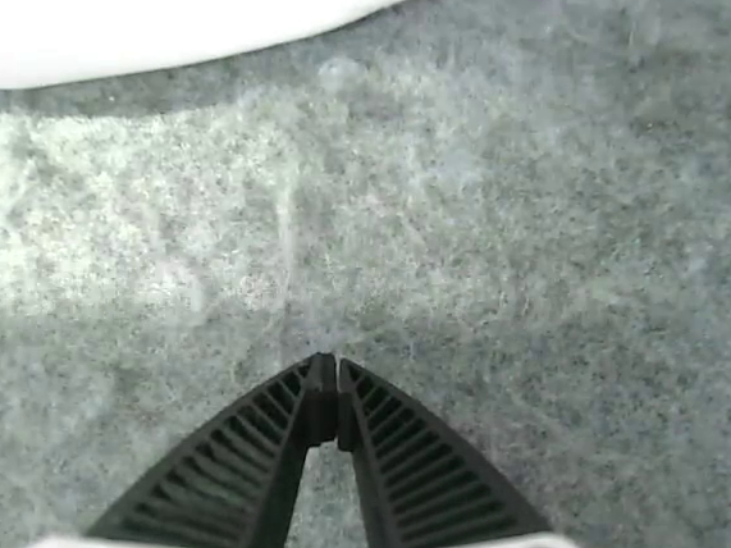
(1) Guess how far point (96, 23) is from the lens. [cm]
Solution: 13.8 centimeters
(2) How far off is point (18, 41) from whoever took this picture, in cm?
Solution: 13.9 centimeters
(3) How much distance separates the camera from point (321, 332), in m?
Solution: 0.139 meters
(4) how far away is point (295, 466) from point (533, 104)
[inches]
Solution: 4.0 inches
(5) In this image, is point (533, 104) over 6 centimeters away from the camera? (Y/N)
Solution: Y
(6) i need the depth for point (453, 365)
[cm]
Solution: 13.6 centimeters
